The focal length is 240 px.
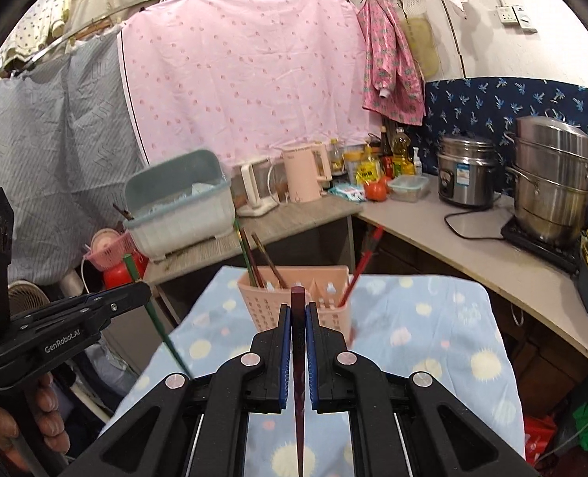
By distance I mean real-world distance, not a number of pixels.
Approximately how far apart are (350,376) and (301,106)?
118.3 centimetres

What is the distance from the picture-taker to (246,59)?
2.792 ft

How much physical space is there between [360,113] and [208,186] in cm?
87.4

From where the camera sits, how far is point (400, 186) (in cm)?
87.9

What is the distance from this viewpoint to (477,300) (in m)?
0.39

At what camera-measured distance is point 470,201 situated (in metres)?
0.71

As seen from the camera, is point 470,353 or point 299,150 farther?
point 299,150

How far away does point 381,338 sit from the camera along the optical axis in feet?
1.32

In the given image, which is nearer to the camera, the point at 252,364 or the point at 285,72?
the point at 252,364

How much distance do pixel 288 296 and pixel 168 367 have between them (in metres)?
0.33

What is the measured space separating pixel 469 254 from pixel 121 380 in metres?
1.36

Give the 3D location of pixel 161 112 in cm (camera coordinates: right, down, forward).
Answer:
(-55.3, -53.3, 81.5)

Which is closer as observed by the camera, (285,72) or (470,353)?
(470,353)

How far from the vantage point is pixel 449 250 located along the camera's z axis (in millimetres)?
559

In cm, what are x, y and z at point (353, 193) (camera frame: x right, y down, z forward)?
(24.5, -18.7, 98.5)

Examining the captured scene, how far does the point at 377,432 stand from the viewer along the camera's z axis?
4.2 cm

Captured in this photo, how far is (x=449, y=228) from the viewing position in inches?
25.73

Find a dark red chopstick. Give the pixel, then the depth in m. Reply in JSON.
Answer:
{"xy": [298, 302], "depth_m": 0.113}
